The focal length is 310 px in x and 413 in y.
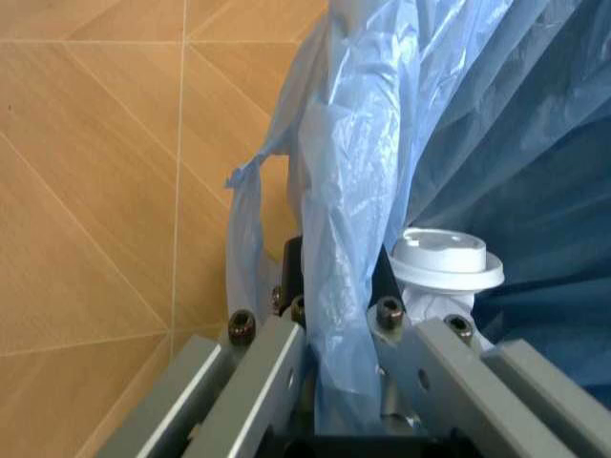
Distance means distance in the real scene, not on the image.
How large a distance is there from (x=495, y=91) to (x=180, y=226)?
1.301 ft

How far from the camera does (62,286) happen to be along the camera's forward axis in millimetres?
399

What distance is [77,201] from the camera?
44.1cm

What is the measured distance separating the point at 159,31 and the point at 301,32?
26.2 cm

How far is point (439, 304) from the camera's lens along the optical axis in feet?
0.69

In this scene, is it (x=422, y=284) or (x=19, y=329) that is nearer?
(x=422, y=284)

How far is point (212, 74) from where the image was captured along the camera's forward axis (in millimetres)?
547

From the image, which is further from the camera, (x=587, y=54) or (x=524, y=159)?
(x=524, y=159)

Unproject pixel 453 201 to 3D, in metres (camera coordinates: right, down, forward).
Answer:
(0.114, -0.016, 0.231)

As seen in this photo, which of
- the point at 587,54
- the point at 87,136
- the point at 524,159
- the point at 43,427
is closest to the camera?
the point at 587,54

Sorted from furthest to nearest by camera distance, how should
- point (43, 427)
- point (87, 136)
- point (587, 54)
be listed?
point (87, 136)
point (43, 427)
point (587, 54)

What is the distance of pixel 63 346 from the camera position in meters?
0.38

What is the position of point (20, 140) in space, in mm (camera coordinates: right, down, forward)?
(-421, -101, 463)

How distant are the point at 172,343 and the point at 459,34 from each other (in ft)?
1.28

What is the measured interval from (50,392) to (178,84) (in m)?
0.38

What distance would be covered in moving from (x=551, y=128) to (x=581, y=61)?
0.03 meters

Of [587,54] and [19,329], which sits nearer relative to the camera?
[587,54]

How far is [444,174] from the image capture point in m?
0.21

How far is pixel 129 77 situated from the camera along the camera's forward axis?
526 mm

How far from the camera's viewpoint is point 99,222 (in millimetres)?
435

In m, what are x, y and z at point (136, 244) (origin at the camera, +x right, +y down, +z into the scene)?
(-0.230, 0.015, 0.430)

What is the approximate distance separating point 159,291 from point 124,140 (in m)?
0.20

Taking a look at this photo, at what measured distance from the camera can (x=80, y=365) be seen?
14.72 inches
